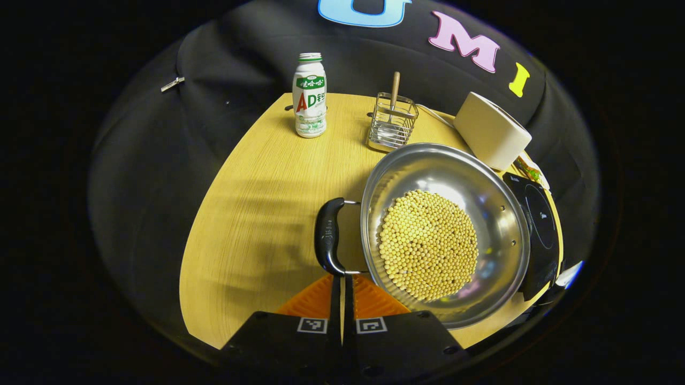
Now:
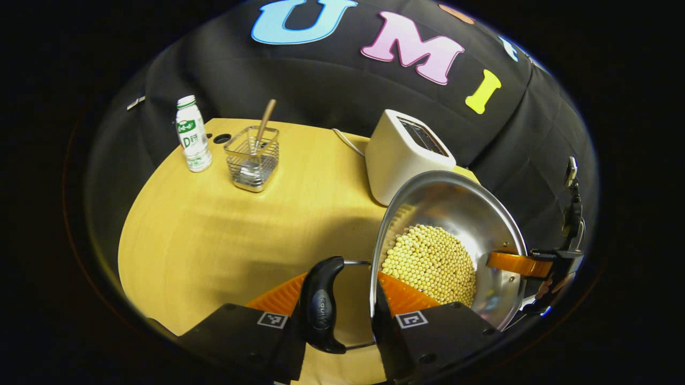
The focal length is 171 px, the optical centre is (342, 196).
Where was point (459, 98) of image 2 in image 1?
[504, 84]
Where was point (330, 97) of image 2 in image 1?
[407, 77]
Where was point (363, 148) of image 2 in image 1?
[452, 124]
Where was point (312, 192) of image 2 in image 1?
hidden
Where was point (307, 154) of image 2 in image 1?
[414, 125]
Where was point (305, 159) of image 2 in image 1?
[415, 129]
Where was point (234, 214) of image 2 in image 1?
hidden
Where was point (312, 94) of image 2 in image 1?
[390, 73]
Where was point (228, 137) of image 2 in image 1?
hidden
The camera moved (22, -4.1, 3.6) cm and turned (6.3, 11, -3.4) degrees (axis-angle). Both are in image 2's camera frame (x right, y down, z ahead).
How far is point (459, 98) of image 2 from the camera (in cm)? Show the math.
Match in image 1: (504, 84)
Lens distortion: too large to triangulate
Depth by eye ~ 49.0 cm
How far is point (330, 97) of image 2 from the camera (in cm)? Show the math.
Match in image 1: (407, 77)
Lens distortion: too large to triangulate
Depth by eye ~ 52.5 cm
